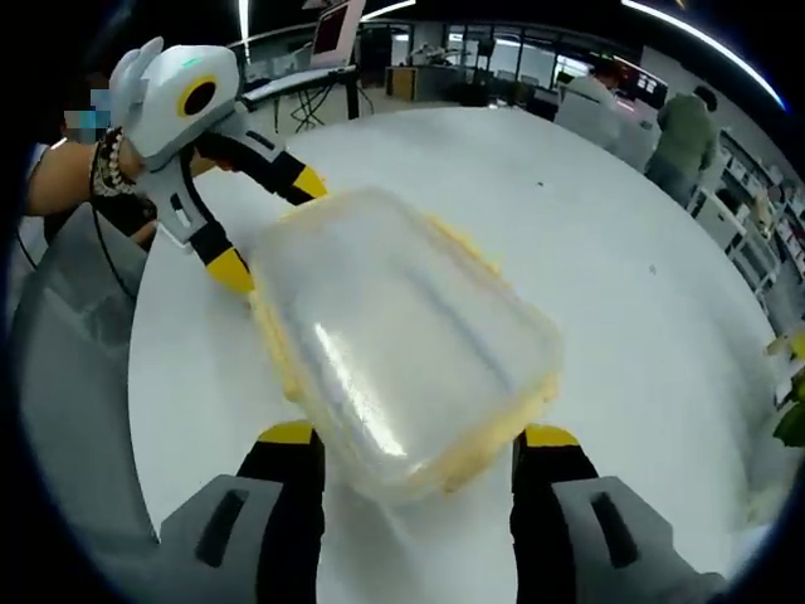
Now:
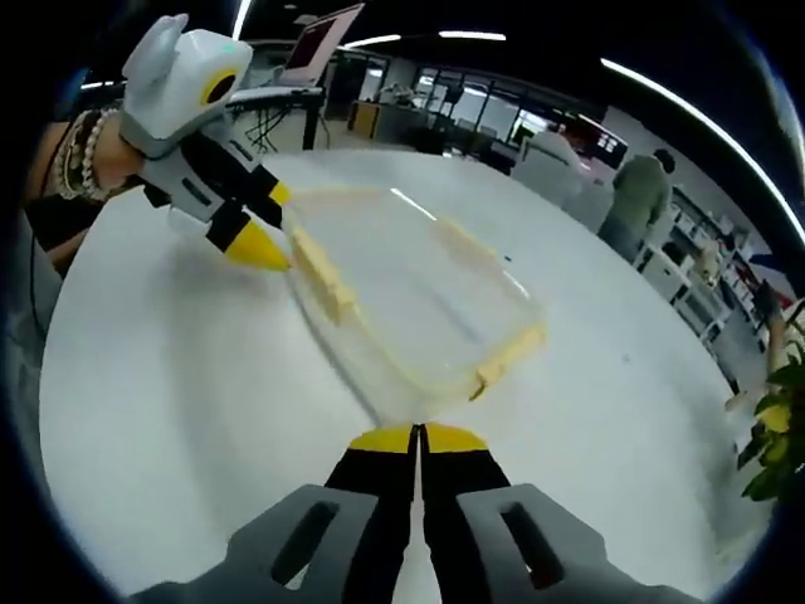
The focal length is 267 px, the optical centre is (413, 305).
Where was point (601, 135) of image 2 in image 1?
[640, 76]
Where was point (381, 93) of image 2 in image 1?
[413, 56]
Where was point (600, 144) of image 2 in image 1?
[640, 84]
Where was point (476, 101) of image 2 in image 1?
[510, 51]
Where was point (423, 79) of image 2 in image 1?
[452, 37]
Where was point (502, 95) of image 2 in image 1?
[535, 42]
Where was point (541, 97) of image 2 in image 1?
[575, 41]
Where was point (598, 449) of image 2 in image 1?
[622, 335]
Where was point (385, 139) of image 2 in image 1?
[427, 98]
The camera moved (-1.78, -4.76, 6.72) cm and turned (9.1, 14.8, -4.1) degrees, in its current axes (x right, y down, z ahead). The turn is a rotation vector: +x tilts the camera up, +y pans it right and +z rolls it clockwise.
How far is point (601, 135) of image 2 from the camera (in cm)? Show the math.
Same point in image 1: (640, 76)
Lens distortion: too large to triangulate
Estimated depth ≈ 191.4 cm
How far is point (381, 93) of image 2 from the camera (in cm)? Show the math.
Same point in image 1: (413, 56)
Lens distortion: too large to triangulate
Estimated depth ≈ 423.4 cm
